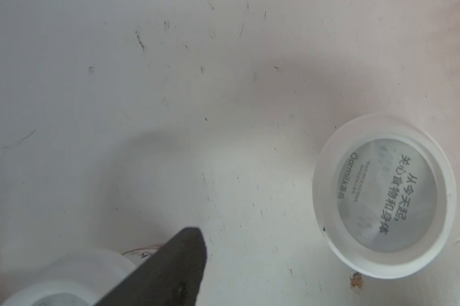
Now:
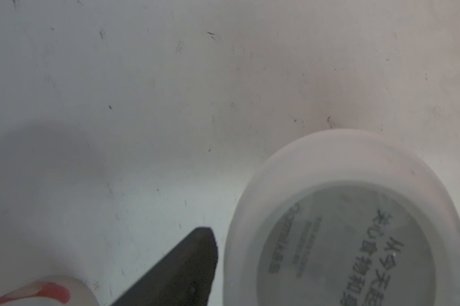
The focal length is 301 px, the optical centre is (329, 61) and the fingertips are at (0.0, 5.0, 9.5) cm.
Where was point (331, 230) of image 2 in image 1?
[375, 170]
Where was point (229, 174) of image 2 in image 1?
[289, 164]
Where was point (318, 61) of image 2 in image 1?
[350, 85]
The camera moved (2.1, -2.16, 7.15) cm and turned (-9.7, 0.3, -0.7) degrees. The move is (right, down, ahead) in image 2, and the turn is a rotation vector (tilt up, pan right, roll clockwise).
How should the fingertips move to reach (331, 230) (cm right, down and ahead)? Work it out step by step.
In image 1: (375, 170)
Lens distortion: small
With the camera's turn undone = (375, 170) rotated by (9.7, -0.3, 0.7) degrees = (370, 116)
Disparity in y = 116 - 230 = -114 px
Pixels from centre = 116 - 61 = 55 px
Depth = (focal length * move down - pixels from centre * move ahead) / disparity = (301 * (-2.16) - 55 * 7.15) / (-114) = (-650.16 - 393.25) / (-114) = -1043.41 / (-114) = 9.2 cm
Right of the camera ~ 0.0 cm
Down from the camera ~ 4.8 cm
Offset = (right, down, depth) - fingertips = (0.0, 4.8, 9.2) - (0.0, 5.0, 9.5) = (0.0, -0.2, -0.3) cm
If I closed now, would that point be between the fingertips? yes
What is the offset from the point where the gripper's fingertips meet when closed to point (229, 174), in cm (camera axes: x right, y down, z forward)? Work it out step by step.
In image 1: (289, 164)
Lens distortion: small
With the camera's turn undone = (289, 164) rotated by (9.7, -0.3, 0.7) degrees = (288, 109)
Disparity in y = 109 - 174 = -65 px
Pixels from centre = 109 - 61 = 48 px
Depth = (focal length * move down - pixels from centre * move ahead) / disparity = (301 * (-2.16) - 48 * 7.15) / (-65) = (-650.16 - 343.2) / (-65) = -993.36 / (-65) = 15.3 cm
Right of the camera ~ -5.2 cm
Down from the camera ~ 5.4 cm
Offset = (right, down, depth) - fingertips = (-5.2, 5.4, 15.3) - (0.0, 5.0, 9.5) = (-5.2, 0.4, 5.8) cm
If I closed now, would that point be between the fingertips? no
